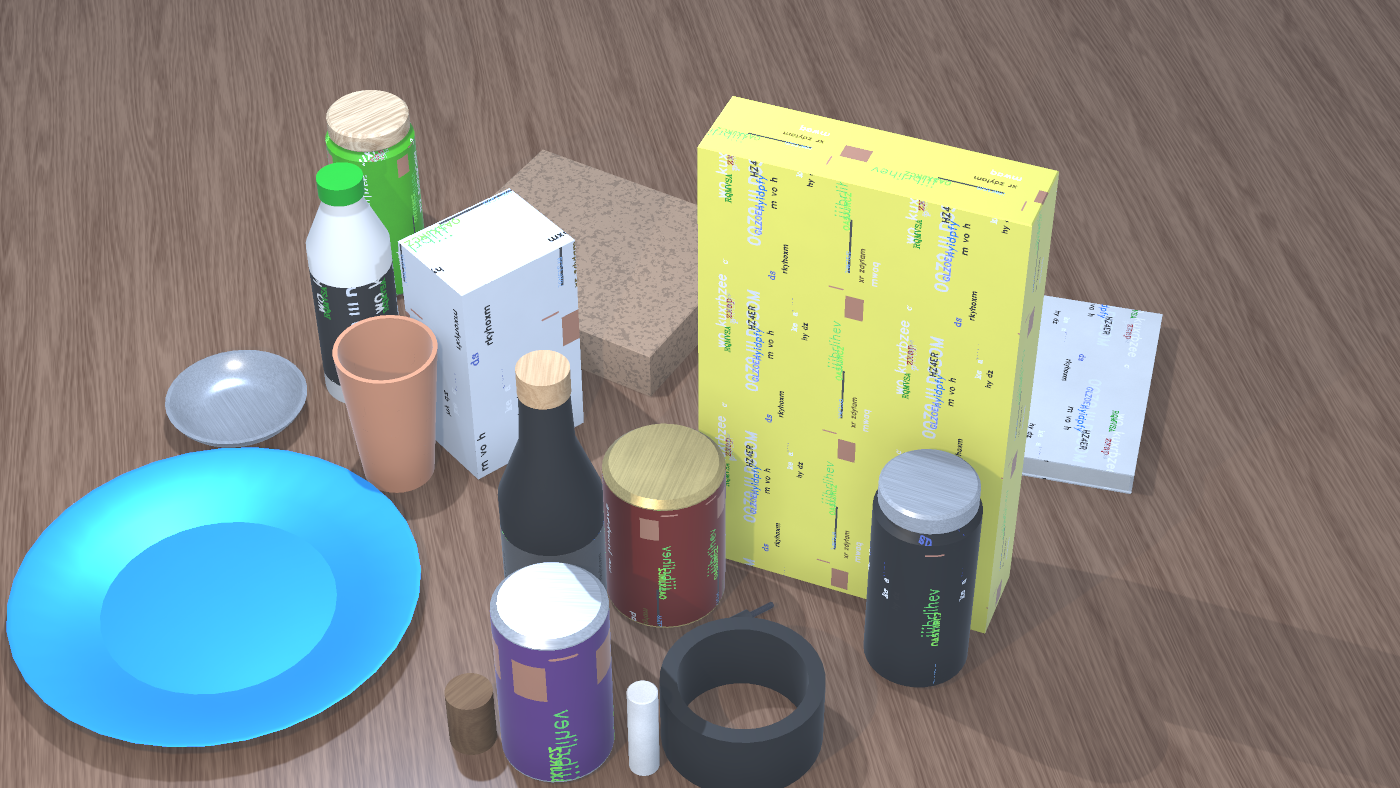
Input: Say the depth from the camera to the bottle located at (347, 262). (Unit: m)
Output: 1.53 meters
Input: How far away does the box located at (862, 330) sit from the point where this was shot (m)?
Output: 1.33 meters
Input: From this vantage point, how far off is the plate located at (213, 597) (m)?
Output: 1.47 meters
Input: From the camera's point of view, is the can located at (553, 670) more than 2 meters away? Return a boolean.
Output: false
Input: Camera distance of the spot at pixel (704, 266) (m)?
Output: 1.35 meters
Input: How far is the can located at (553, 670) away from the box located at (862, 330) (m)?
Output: 0.26 meters
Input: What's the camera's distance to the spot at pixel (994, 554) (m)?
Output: 1.40 meters
